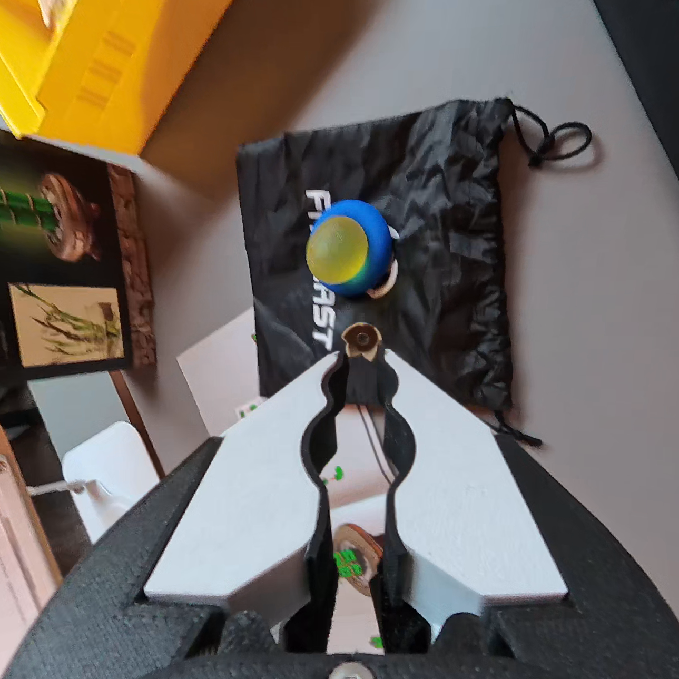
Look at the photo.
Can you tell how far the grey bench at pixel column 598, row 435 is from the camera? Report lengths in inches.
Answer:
approx. 10.2 inches
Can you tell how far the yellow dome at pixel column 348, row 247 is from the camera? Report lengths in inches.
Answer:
approx. 12.1 inches
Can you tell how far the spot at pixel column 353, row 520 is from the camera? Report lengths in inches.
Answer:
approx. 13.4 inches
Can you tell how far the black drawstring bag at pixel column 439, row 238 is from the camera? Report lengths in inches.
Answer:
approx. 11.0 inches
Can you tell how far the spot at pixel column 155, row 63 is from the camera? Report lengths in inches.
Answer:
approx. 15.0 inches
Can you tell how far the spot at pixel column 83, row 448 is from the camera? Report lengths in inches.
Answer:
approx. 20.4 inches
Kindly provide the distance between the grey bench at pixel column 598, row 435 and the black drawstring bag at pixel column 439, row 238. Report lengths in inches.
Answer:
approx. 6.4 inches
